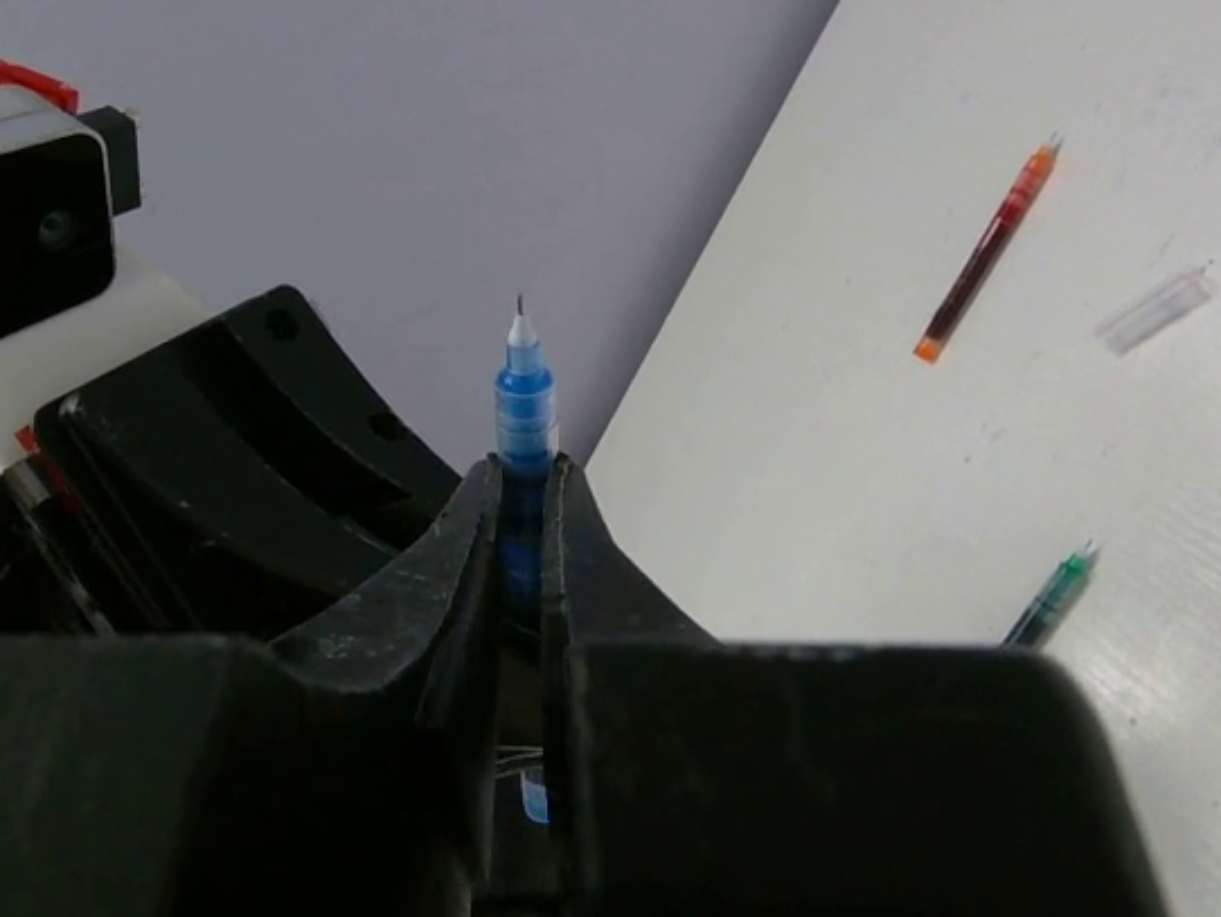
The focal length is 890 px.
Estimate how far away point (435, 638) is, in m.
0.081
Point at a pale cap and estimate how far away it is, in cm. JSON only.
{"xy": [1156, 307], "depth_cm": 36.1}
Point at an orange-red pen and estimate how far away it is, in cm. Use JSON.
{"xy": [990, 251], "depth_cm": 43.7}
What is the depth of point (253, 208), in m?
0.561
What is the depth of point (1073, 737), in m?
0.032
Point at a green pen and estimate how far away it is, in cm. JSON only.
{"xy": [1050, 598], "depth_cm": 36.1}
